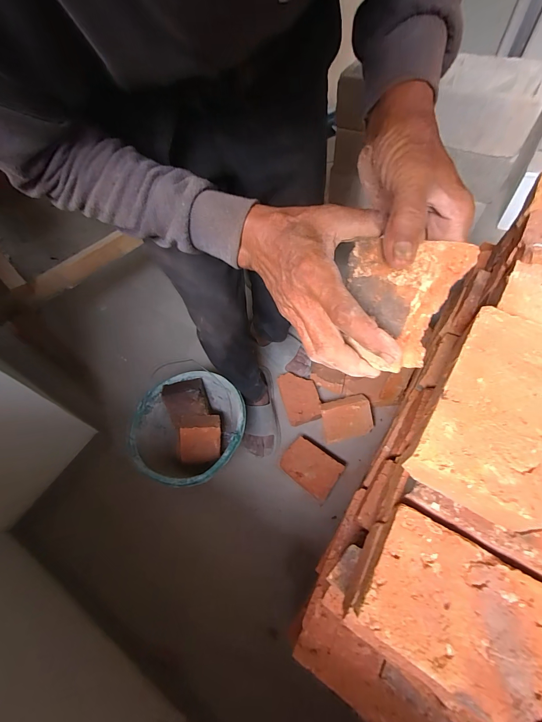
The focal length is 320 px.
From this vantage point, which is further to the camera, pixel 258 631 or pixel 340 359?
pixel 258 631

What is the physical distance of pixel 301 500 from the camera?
0.80 m

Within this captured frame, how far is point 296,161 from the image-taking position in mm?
415

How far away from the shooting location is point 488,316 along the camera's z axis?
315 millimetres

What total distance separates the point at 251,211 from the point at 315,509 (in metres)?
0.72

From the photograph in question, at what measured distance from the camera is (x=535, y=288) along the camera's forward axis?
34.3 centimetres

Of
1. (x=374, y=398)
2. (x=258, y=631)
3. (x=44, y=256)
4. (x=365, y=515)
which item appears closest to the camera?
(x=365, y=515)

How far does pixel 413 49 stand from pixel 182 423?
0.73m

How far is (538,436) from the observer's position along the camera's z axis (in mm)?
252

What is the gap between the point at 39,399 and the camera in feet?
2.26

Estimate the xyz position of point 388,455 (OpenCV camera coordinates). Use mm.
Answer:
(183, 147, 490)

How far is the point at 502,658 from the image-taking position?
0.23 m

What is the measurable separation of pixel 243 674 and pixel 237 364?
23.14 inches

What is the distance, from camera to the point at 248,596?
688 mm

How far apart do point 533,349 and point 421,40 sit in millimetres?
269

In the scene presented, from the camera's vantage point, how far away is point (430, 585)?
0.25 meters

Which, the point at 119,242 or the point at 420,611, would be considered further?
the point at 119,242

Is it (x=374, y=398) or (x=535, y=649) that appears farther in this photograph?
(x=374, y=398)

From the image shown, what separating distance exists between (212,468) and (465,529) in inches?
19.59

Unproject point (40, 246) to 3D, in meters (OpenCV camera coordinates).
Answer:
(-0.938, -0.466, 1.283)

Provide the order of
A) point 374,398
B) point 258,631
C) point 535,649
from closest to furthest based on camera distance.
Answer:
point 535,649, point 258,631, point 374,398

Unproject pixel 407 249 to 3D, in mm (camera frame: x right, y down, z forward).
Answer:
(91, -74, 210)

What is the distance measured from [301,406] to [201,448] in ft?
0.93
